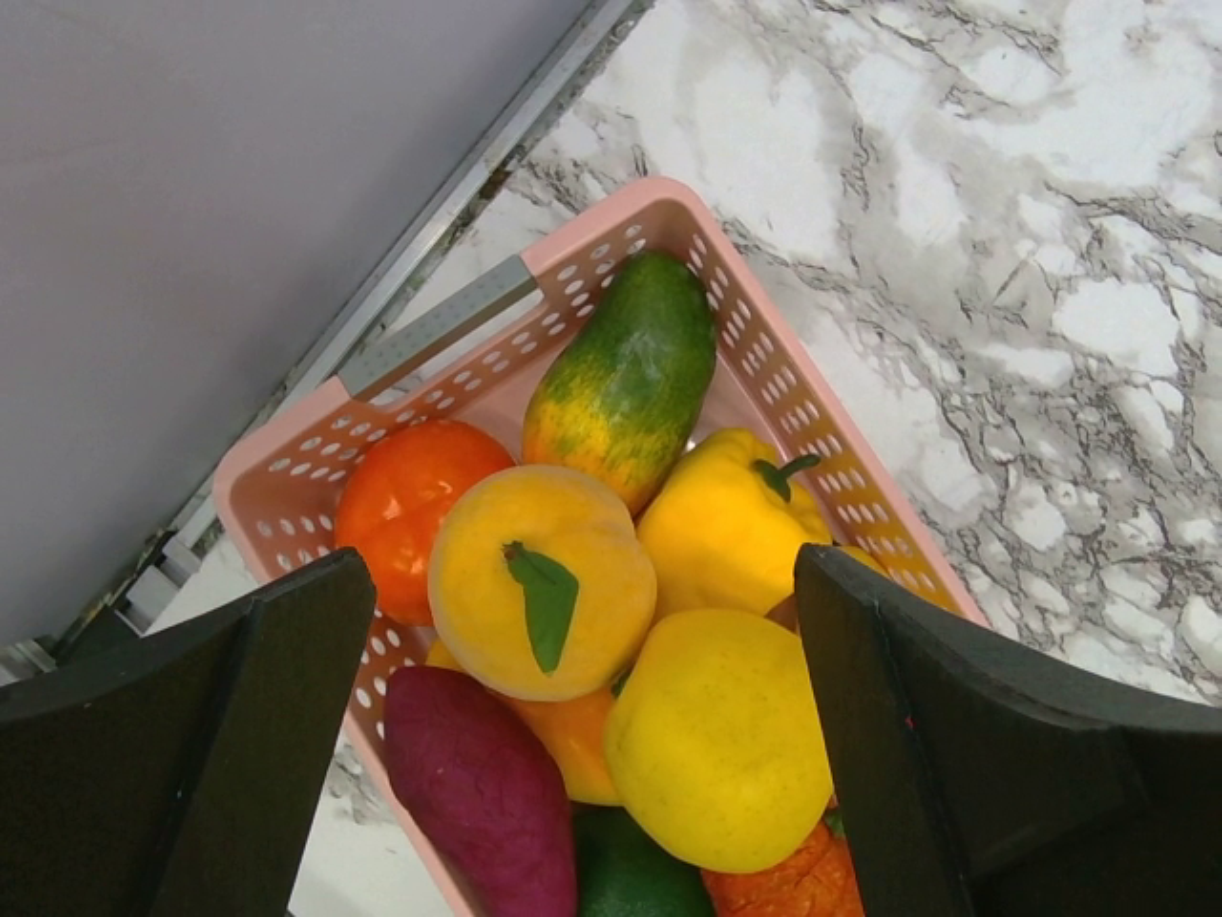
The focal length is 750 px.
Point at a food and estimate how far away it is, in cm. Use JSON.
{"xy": [613, 411], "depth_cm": 28.7}
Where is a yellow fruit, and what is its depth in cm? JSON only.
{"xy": [718, 765], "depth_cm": 21.4}
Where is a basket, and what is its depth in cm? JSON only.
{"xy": [281, 476], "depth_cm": 29.1}
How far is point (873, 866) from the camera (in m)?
0.11
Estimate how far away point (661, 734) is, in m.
0.22
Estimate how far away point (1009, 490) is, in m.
0.34
